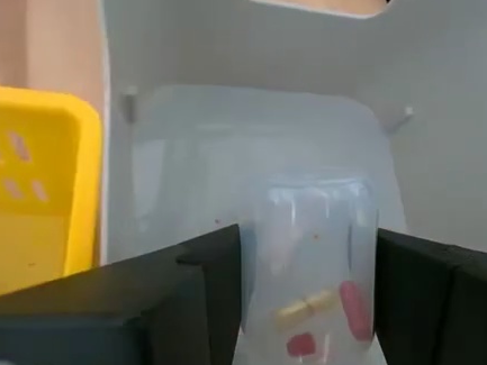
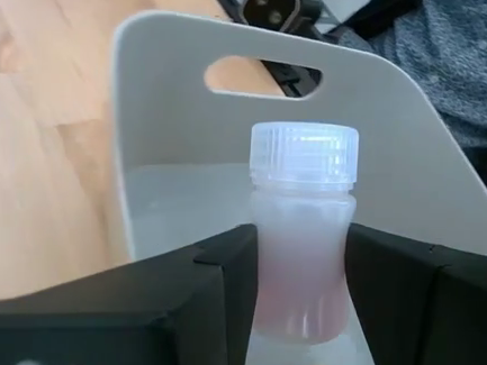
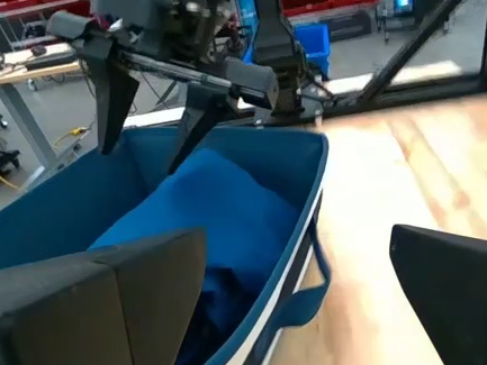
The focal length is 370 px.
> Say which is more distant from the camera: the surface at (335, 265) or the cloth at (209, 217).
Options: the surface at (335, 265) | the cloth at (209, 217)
the surface at (335, 265)
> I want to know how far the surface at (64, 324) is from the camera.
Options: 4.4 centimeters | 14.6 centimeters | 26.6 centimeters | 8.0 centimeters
4.4 centimeters
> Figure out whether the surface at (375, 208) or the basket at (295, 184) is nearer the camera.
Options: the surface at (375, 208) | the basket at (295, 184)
the basket at (295, 184)
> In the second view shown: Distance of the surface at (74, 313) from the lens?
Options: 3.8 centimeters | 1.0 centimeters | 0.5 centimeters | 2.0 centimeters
3.8 centimeters
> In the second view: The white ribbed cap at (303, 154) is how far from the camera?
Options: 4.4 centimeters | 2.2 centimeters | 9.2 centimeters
9.2 centimeters
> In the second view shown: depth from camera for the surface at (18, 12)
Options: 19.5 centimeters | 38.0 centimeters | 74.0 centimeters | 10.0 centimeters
19.5 centimeters
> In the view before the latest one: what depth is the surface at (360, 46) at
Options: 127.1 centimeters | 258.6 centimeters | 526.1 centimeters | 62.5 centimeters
62.5 centimeters
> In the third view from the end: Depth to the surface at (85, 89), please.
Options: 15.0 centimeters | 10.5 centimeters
15.0 centimeters
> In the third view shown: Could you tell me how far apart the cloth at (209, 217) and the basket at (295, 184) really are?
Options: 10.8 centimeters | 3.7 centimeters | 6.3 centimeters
10.8 centimeters
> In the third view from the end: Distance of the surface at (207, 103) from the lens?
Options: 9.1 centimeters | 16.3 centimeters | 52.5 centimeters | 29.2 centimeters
16.3 centimeters
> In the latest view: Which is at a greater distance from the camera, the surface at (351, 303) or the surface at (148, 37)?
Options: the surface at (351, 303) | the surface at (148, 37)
the surface at (351, 303)
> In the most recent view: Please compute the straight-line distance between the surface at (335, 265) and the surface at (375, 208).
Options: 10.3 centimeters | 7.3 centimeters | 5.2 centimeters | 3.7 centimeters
10.3 centimeters
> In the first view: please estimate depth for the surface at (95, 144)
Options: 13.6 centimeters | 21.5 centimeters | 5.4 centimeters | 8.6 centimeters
8.6 centimeters
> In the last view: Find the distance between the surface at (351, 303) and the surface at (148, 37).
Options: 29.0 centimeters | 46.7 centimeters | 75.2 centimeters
29.0 centimeters
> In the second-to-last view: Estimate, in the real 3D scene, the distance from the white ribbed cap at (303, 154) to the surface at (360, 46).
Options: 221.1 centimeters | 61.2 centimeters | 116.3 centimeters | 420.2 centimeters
61.2 centimeters
